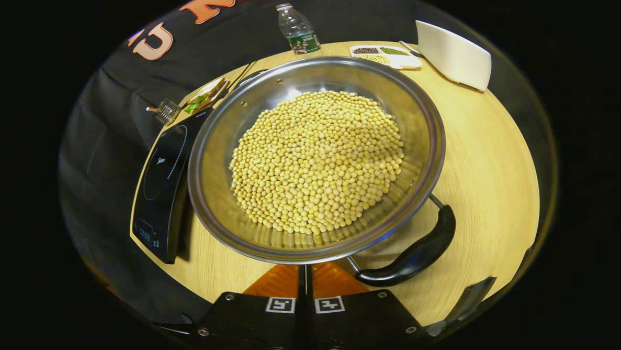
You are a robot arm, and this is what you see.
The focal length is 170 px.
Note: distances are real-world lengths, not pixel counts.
The distance separating the point at 246,106 and the point at 179,193 is roughly 18.8 cm.
Along the camera's viewing axis, the point at 257,286 is 7.7 cm out.
In this image, the depth of the point at 175,135 is roughly 27.6 cm.
The distance between the lens and the point at 179,193 is 20.5 cm.
